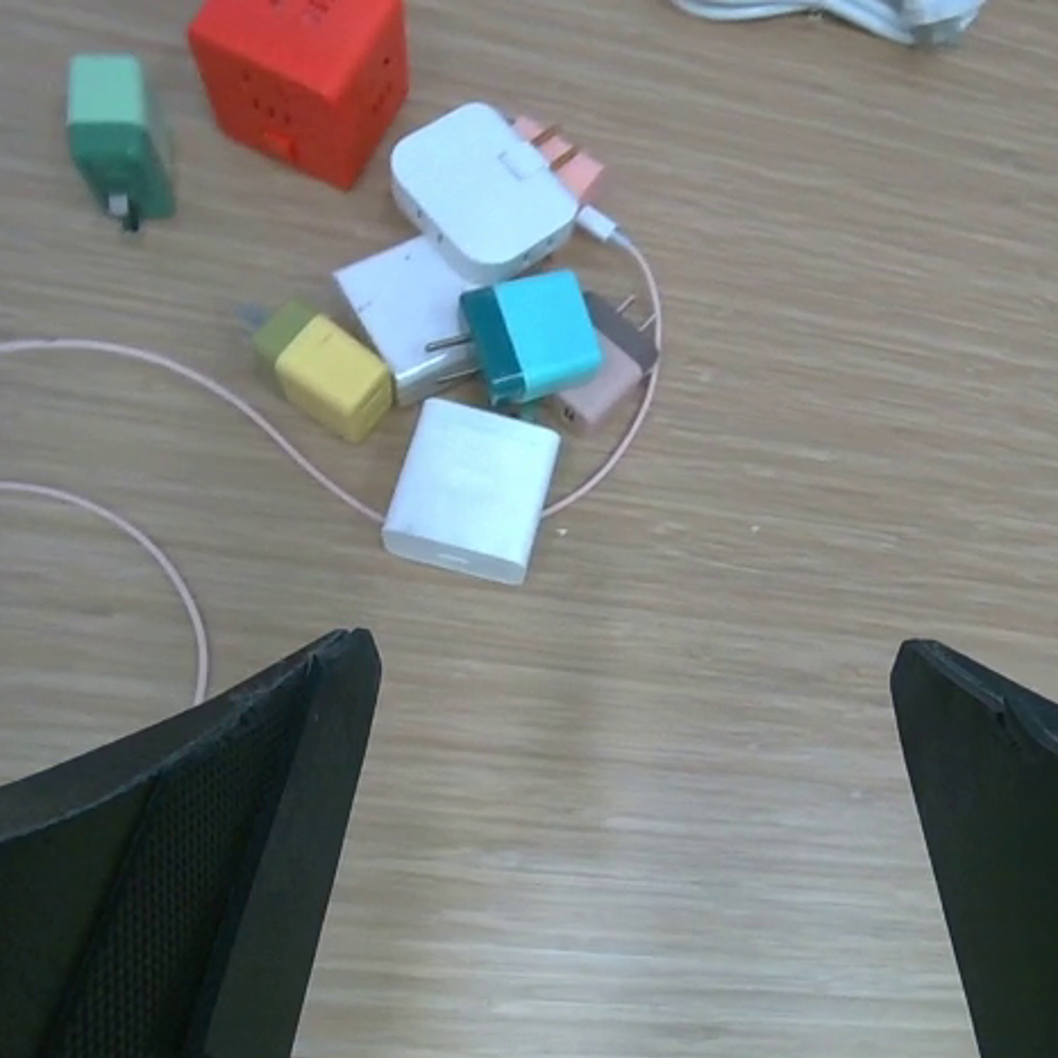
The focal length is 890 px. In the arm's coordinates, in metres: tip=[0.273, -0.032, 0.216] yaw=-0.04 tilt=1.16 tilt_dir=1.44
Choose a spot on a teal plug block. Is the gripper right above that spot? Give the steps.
Teal plug block: pixel (119, 141)
Going straight down, the gripper lands at: (528, 740)
Gap right in the picture ≈ -0.161 m
Gap up in the picture ≈ 0.211 m
Picture right, in the arm's axes = (cos(yaw), sin(yaw)) = (cos(-0.04), sin(-0.04)) = (0.999, -0.040)
Picture up, in the arm's axes = (-sin(yaw), cos(yaw)) = (0.040, 0.999)
Move = gap right × picture right + gap up × picture up = -0.161 × (0.999, -0.040) + 0.211 × (0.040, 0.999) = (-0.152, 0.217) m
Target = tip + move = (0.273, -0.032) + (-0.152, 0.217) = (0.121, 0.185) m
Distance to move = √((-0.152)² + 0.217²) = 0.265 m
Lined up (within 0.02 m)? 0.265 ≥ 0.02, so no
